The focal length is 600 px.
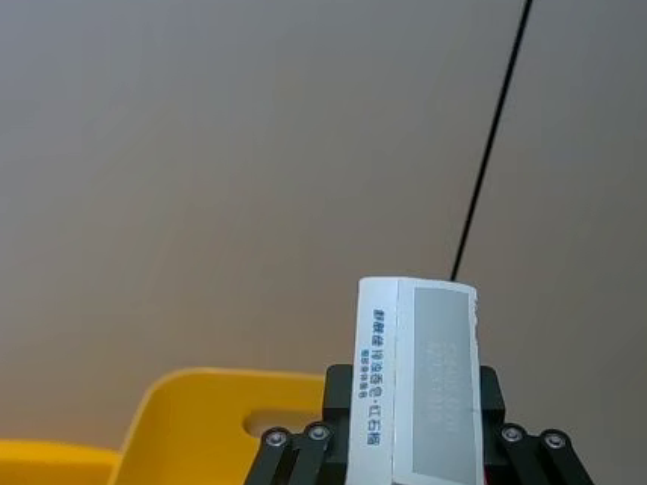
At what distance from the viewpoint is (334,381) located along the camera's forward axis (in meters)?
0.157

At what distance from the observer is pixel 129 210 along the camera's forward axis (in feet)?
1.143

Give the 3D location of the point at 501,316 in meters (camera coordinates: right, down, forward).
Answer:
(0.118, 0.049, 0.385)

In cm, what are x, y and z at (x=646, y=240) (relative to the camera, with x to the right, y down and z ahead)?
(20.4, -0.1, 35.8)

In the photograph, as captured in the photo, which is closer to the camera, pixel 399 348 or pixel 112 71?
pixel 399 348

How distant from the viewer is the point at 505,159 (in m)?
0.334

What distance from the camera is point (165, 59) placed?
311 mm

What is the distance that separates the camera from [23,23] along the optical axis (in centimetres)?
30.4

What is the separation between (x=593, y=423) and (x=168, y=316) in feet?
1.052

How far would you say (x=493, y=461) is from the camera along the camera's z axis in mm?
139

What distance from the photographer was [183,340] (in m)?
0.391

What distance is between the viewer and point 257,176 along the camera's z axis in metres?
0.340

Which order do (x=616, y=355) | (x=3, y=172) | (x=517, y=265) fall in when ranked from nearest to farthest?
(x=3, y=172)
(x=517, y=265)
(x=616, y=355)

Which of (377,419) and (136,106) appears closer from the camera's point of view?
(377,419)

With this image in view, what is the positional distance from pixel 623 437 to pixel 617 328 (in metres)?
0.111

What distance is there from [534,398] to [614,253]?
0.125 m

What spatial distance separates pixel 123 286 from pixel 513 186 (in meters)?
0.242

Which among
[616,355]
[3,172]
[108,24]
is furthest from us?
[616,355]

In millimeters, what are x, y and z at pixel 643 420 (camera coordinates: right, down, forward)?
(247, 138, 432)

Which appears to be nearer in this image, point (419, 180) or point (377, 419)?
point (377, 419)

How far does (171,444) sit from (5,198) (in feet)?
0.617

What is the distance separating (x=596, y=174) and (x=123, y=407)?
34.3 cm

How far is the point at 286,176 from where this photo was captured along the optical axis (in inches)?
13.38
